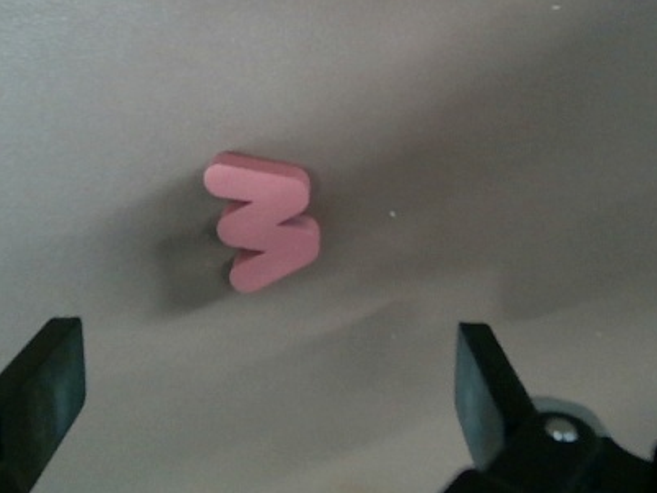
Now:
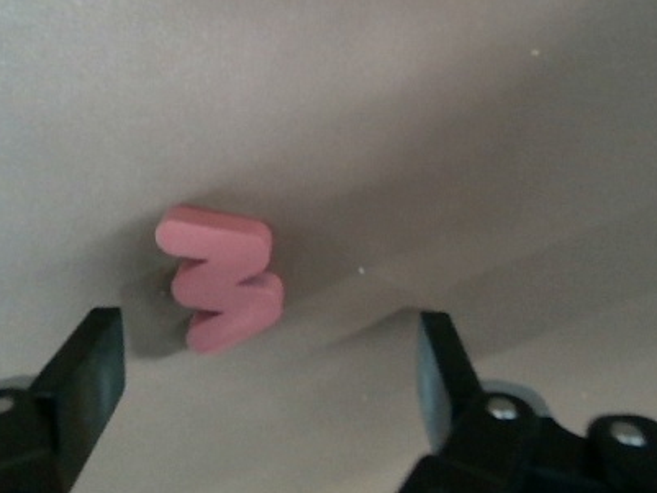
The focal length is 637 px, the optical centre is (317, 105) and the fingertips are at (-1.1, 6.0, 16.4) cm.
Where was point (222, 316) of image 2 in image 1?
[263, 255]
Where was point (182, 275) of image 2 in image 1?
[227, 217]
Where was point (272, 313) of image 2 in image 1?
[311, 252]
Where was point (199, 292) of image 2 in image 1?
[242, 232]
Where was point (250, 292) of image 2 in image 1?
[290, 232]
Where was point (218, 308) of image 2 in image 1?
[260, 248]
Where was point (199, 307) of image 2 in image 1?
[242, 246]
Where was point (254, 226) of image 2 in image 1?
[294, 171]
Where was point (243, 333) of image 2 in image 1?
[283, 271]
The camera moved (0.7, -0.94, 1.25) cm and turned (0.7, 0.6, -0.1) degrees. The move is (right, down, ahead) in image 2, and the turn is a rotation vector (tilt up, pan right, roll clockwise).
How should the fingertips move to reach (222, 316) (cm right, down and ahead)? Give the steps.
Same point in image 1: (263, 255)
Lens distortion: small
With the camera's turn undone = (263, 255) rotated by (-0.7, -0.6, 0.1) degrees = (256, 263)
Disparity in y = 263 − 316 = -53 px
Pixels from centre = 263 − 105 = 158 px
Depth = (focal length × move down − pixels from centre × move ahead) ÷ disparity = (637 × (-0.94) − 158 × 1.25) ÷ (-53) = (-598.78 − 197.5) ÷ (-53) = -796.28 ÷ (-53) = 15.0 cm
Right of the camera = (x − centre x) × depth ÷ focal length = (222 − 317) × 15.0 ÷ 637 = -2.2 cm
Down from the camera = (y − centre y) × depth ÷ focal length = (316 − 105) × 15.0 ÷ 637 = 5.0 cm
Offset = (right, down, depth) − fingertips = (-2.2, 5.0, 15.0) − (-1.1, 6.0, 16.4) = (-1.1, -1.0, -1.4) cm
If I closed now, would that point be between the fingertips? maybe
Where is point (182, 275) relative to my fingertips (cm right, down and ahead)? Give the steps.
Same point in image 1: (227, 217)
Lens distortion: small
With the camera's turn undone = (227, 217) rotated by (-0.7, -0.6, 0.1) degrees = (220, 225)
Disparity in y = 225 − 275 = -50 px
Pixels from centre = 225 − 105 = 120 px
Depth = (focal length × move down − pixels from centre × move ahead) ÷ disparity = (637 × (-0.94) − 120 × 1.25) ÷ (-50) = (-598.78 − 150) ÷ (-50) = -748.78 ÷ (-50) = 15.0 cm
Right of the camera = (x − centre x) × depth ÷ focal length = (182 − 317) × 15.0 ÷ 637 = -3.2 cm
Down from the camera = (y − centre y) × depth ÷ focal length = (275 − 105) × 15.0 ÷ 637 = 4.0 cm
Offset = (right, down, depth) − fingertips = (-3.2, 4.0, 15.0) − (-1.1, 6.0, 16.4) = (-2.1, -2.0, -1.4) cm
If I closed now, would that point be between the fingertips? no
